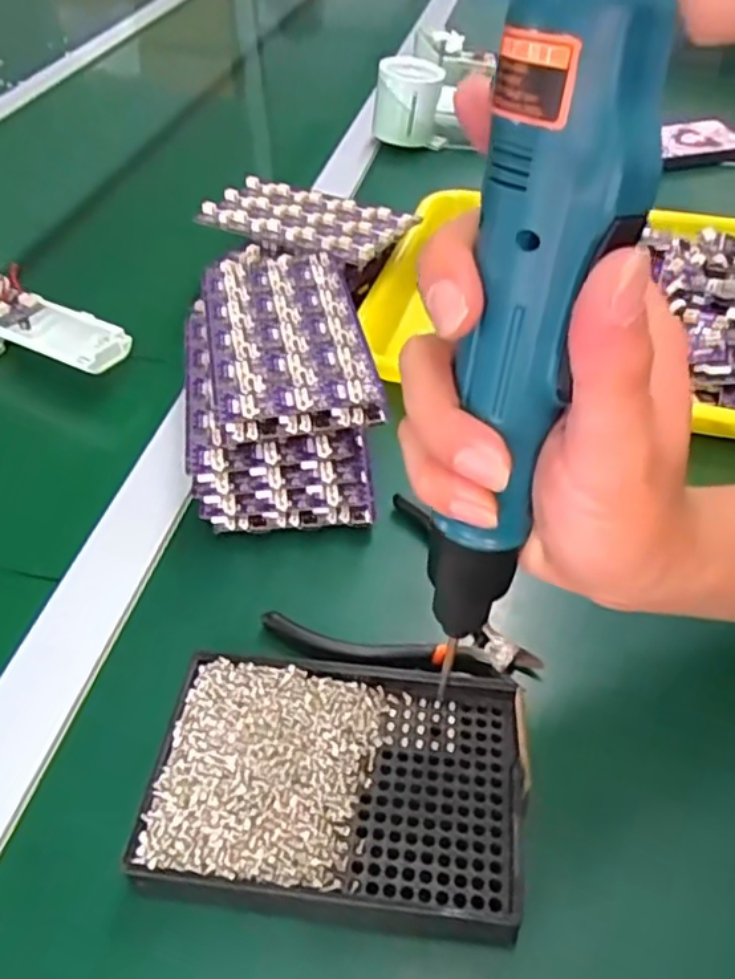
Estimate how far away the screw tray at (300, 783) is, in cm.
28.5
